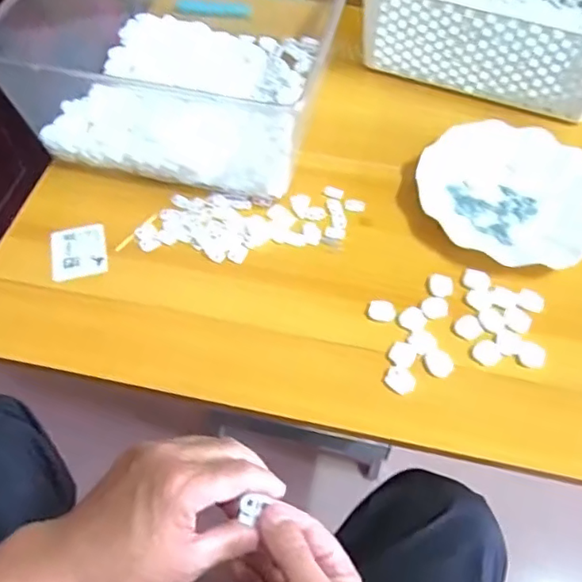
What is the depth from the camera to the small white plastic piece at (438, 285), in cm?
52.0
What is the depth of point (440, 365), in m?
0.472
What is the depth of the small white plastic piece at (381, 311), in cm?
50.2
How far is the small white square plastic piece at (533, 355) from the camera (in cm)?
47.9
